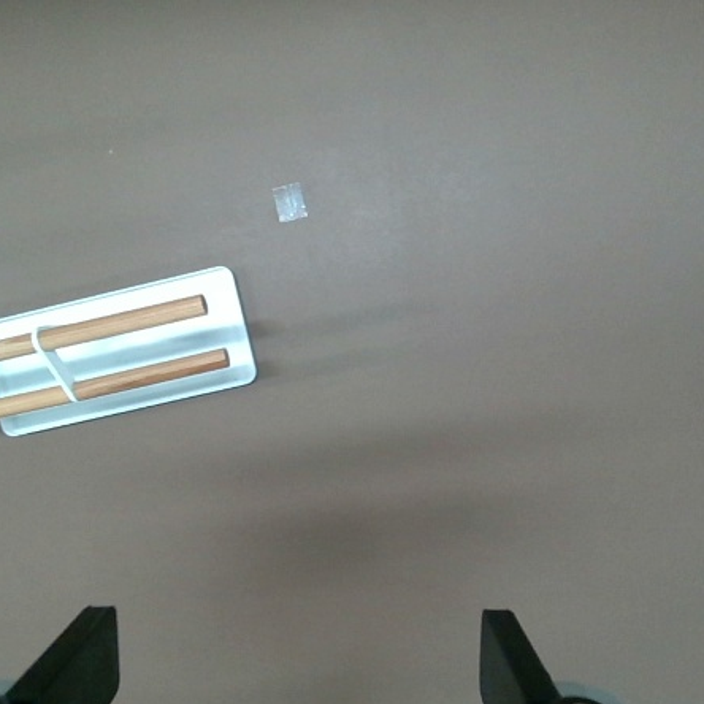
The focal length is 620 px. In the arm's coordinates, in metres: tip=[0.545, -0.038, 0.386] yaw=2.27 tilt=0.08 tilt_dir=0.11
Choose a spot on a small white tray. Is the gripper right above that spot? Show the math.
Small white tray: pixel (221, 329)
Spot straight below the gripper: (349, 388)
Error right in the picture ≈ -0.113 m
Error up in the picture ≈ 0.056 m
Picture right, in the arm's axes = (cos(yaw), sin(yaw)) = (cos(2.27), sin(2.27)) = (-0.644, 0.765)
Picture up, in the arm's axes = (-sin(yaw), cos(yaw)) = (-0.765, -0.644)
Move = error right × picture right + error up × picture up = -0.113 × (-0.644, 0.765) + 0.056 × (-0.765, -0.644) = (0.030, -0.123) m
New position = tip + move = (0.545, -0.038) + (0.030, -0.123) = (0.575, -0.161) m
Distance to move = √(0.030² + (-0.123)²) = 0.127 m
Lined up (within 0.02 m)? 0.127 ≥ 0.02, so no
